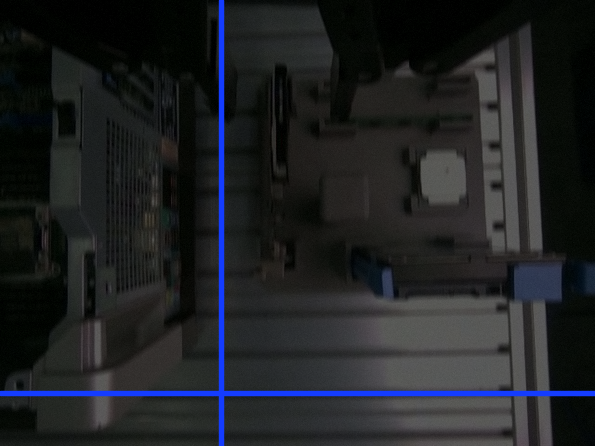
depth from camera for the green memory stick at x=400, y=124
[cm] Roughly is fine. 34 cm
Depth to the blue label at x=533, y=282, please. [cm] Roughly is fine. 20 cm
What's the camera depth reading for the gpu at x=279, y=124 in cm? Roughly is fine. 29 cm
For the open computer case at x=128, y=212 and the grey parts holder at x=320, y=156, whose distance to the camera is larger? The grey parts holder
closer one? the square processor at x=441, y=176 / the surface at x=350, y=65 The surface at x=350, y=65
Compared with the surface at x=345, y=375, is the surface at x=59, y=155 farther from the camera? Nope
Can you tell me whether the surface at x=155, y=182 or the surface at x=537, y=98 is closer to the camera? The surface at x=155, y=182
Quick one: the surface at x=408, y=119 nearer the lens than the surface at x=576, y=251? Yep
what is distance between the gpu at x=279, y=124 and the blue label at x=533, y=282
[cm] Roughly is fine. 20 cm
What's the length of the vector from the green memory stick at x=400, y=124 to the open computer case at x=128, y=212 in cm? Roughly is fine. 25 cm
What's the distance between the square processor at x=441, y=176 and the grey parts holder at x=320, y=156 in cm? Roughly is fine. 12 cm
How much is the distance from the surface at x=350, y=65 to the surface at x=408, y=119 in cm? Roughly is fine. 26 cm
